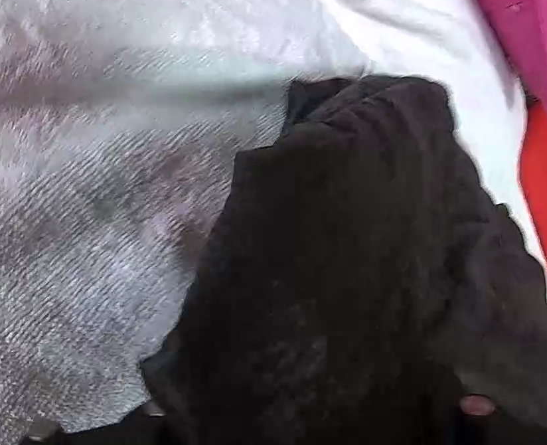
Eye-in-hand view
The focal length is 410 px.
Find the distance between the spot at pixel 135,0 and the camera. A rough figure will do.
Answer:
about 17 cm
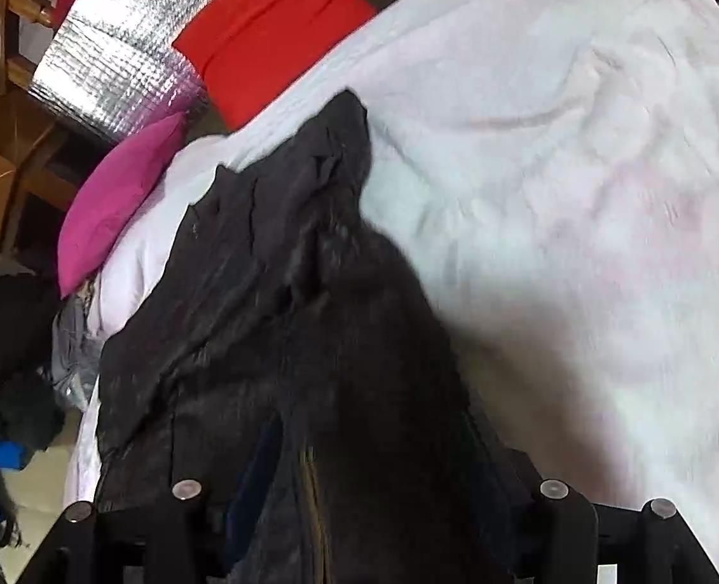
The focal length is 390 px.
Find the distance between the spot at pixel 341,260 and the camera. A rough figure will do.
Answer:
about 23 cm
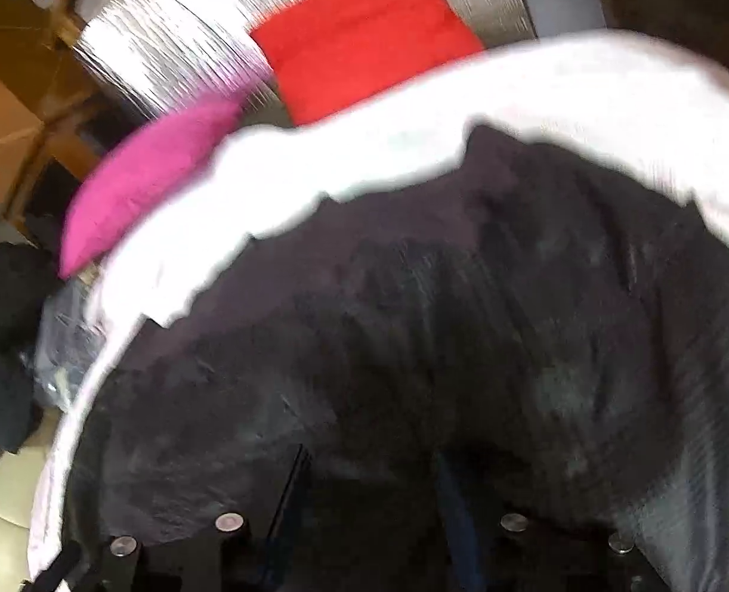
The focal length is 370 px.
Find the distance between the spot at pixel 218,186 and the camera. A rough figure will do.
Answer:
about 49 cm
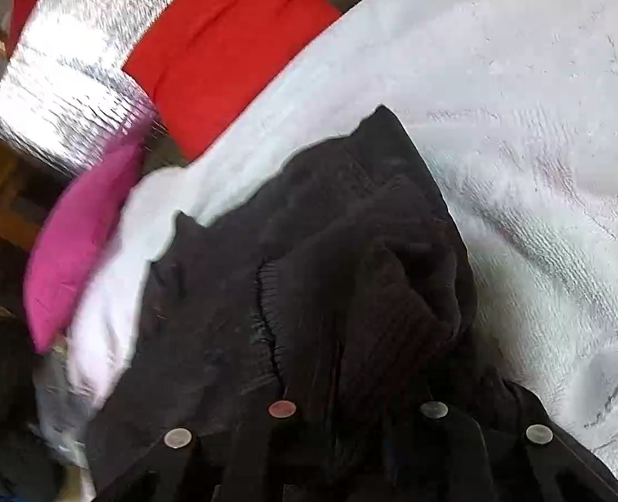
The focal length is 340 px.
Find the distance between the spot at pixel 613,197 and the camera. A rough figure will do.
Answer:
about 9 cm
